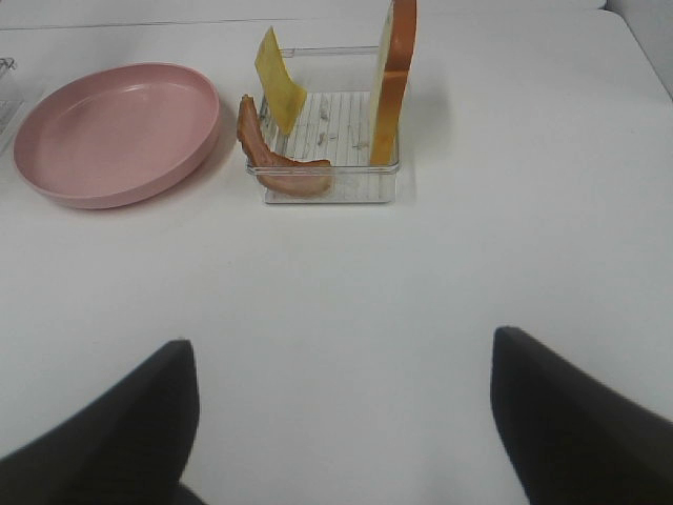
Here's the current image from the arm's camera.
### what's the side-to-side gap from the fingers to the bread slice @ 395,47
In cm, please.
5.4 centimetres to the right

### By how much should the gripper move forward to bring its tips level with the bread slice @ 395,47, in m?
around 0.338 metres

